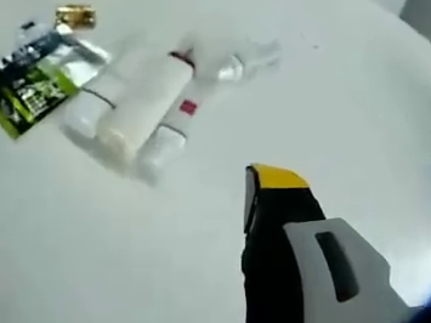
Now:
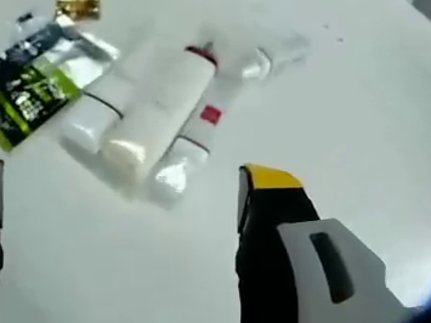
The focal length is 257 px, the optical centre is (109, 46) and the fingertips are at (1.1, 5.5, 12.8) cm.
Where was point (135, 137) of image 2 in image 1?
[125, 126]
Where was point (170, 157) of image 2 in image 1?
[154, 142]
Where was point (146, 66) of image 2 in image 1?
[136, 68]
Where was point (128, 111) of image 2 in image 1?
[119, 103]
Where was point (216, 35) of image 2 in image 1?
[196, 43]
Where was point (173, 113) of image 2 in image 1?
[156, 106]
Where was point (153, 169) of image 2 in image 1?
[140, 151]
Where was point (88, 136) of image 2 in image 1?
[85, 124]
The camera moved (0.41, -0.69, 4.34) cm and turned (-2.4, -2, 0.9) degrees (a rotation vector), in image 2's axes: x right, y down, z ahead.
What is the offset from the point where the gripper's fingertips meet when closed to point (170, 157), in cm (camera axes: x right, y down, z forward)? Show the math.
In image 1: (154, 142)
Lens distortion: too large to triangulate
Estimated depth: about 17.2 cm
Right of the camera: about 4.4 cm
Down from the camera: about 8.1 cm
From the fingertips = (right, down, depth) - fingertips = (4.4, 8.1, 17.2) - (1.1, 5.5, 12.8) = (3.3, 2.6, 4.4) cm
Between the fingers? no
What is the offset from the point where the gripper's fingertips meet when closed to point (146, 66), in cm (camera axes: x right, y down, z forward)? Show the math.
In image 1: (136, 68)
Lens distortion: small
Without the rotation = (136, 68) rotated by (2.4, 2, -0.9) degrees = (145, 57)
Disparity in y = 57 - 66 = -9 px, too small to triangulate
Estimated depth: about 24.2 cm
Right of the camera = (x - centre x) * depth / focal length = (146 - 109) * 24.2 / 257 = 3.5 cm
Down from the camera = (y - centre y) * depth / focal length = (66 - 46) * 24.2 / 257 = 1.9 cm
From the fingertips = (right, down, depth) - fingertips = (3.5, 1.9, 24.2) - (1.1, 5.5, 12.8) = (2.4, -3.6, 11.4) cm
Between the fingers? no
